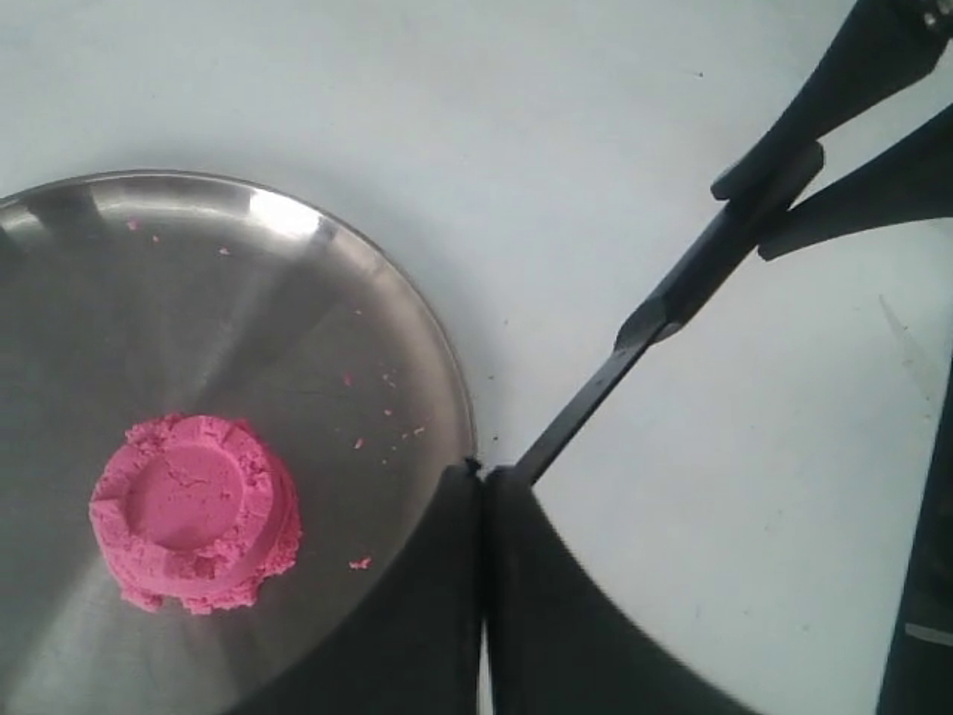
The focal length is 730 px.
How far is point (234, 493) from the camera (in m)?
0.280
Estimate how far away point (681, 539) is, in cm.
35.0
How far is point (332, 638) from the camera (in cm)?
7.1
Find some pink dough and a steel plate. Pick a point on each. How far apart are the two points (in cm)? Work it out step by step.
Pink dough: pixel (192, 513), depth ≈ 27.4 cm
Steel plate: pixel (373, 285), depth ≈ 35.8 cm
Gap in the image plane ≈ 10.5 cm
Depth gap = 35.8 - 27.4 = 8.4 cm
Distance = sqrt(gap in the image plane^2 + depth gap^2) = sqrt(10.5^2 + 8.4^2) = 13.4 cm
